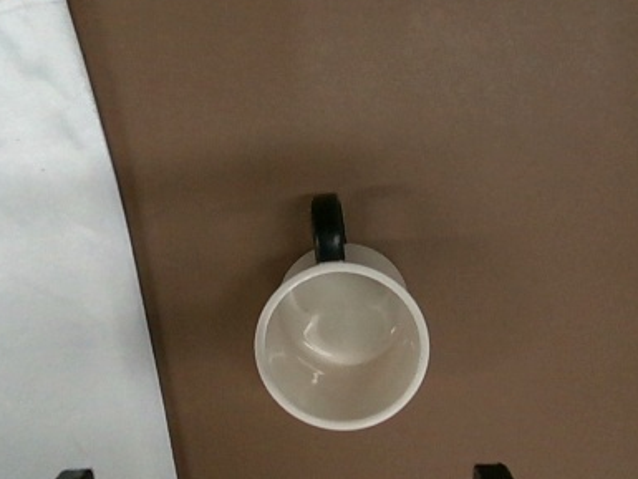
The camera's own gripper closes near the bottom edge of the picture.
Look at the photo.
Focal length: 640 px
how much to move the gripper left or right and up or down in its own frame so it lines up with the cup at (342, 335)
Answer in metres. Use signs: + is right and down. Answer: [0.022, 0.033]
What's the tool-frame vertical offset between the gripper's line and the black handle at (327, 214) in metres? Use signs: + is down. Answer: -0.052
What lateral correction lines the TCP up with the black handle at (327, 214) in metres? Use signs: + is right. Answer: 0.012
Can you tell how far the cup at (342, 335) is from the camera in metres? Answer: 0.429
